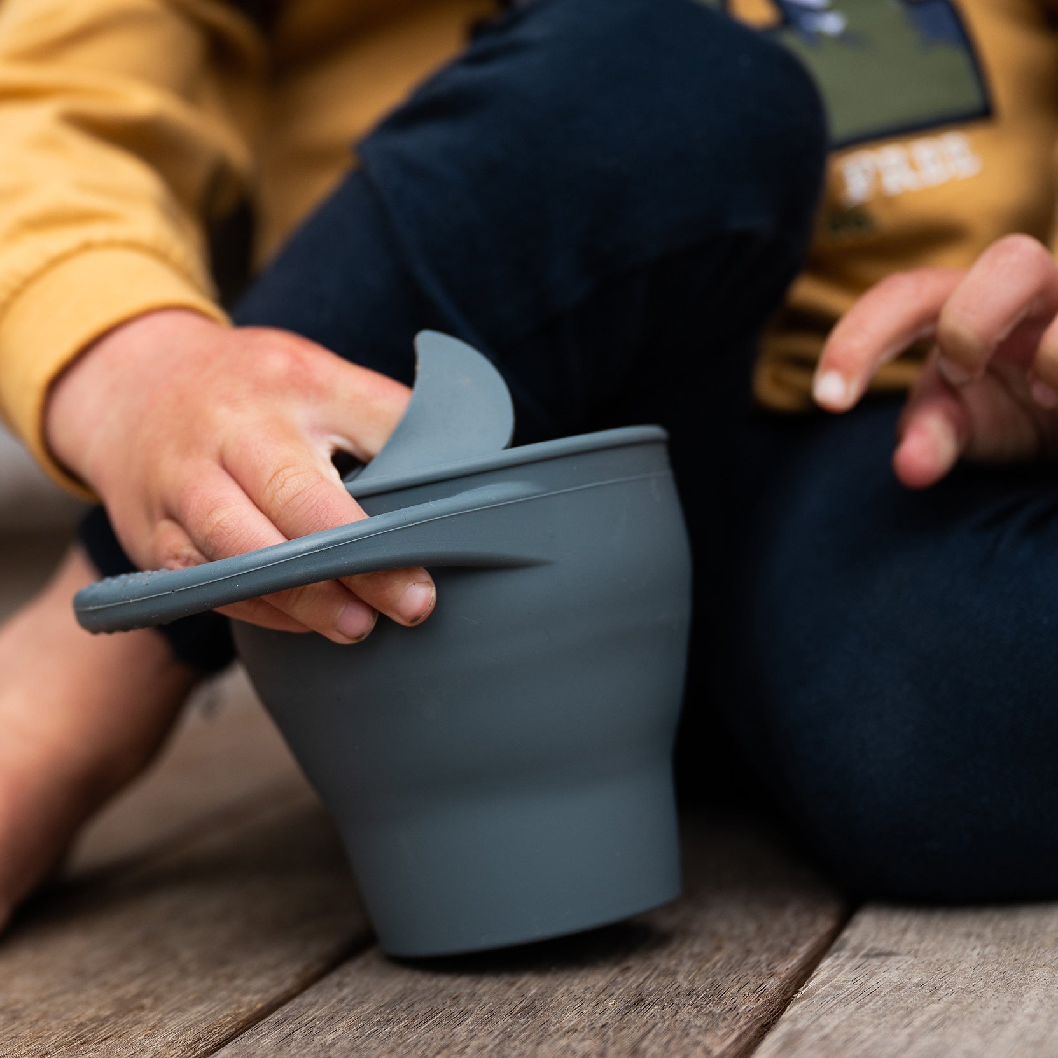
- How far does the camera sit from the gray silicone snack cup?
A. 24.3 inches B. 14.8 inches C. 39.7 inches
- B
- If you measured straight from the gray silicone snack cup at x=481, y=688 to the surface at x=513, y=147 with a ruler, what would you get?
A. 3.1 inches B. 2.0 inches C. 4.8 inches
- C
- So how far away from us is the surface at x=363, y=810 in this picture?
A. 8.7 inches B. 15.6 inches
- B
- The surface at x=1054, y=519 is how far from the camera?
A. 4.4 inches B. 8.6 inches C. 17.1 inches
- C
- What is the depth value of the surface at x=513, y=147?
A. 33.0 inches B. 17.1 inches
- B
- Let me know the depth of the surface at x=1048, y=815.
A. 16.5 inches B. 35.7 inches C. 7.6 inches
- A
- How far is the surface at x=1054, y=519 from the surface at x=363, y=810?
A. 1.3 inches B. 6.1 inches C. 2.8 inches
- B
